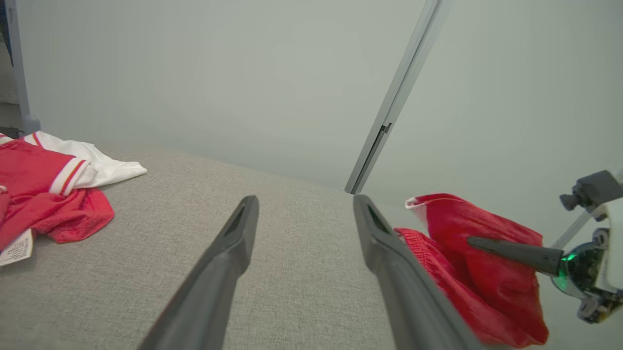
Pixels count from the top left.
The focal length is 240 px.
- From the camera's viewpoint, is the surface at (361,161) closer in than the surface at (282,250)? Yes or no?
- No
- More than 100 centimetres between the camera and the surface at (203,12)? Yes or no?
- No
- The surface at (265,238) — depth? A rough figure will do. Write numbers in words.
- Thirty centimetres
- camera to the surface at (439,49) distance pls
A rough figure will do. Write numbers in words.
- Sixty-six centimetres
